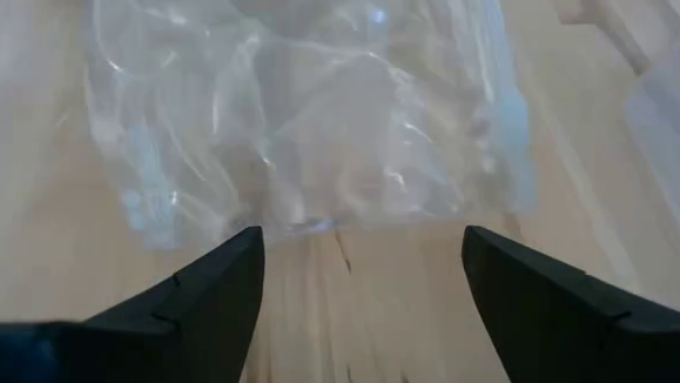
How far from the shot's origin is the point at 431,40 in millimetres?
231

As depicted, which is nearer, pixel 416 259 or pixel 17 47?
pixel 416 259

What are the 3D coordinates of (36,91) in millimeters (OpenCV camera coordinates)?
(-163, -54, 200)

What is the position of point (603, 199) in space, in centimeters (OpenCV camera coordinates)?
(13.2, 0.4, 19.4)

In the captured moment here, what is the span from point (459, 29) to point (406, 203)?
12.7 cm

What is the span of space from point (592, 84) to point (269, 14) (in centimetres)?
19.8

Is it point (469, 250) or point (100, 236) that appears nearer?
point (469, 250)

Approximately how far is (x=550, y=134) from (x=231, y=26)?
0.191m

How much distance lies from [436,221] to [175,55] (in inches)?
6.62

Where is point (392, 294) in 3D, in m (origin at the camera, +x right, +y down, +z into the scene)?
(0.023, 0.044, 0.165)

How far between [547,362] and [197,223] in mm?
145

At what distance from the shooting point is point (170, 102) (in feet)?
0.653

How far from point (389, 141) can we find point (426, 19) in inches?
3.77

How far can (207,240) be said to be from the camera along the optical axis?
0.169m

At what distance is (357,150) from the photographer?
0.195 meters

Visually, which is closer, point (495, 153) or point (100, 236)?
point (100, 236)

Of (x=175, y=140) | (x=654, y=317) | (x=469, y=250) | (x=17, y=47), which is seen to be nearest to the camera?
(x=654, y=317)

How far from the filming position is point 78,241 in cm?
16.5

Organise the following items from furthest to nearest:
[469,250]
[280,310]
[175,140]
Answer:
[175,140], [280,310], [469,250]

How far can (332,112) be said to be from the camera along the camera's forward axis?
203 mm

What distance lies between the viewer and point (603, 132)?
8.39 inches

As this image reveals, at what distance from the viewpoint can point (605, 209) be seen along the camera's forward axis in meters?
0.191

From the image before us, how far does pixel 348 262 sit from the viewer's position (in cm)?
17.0
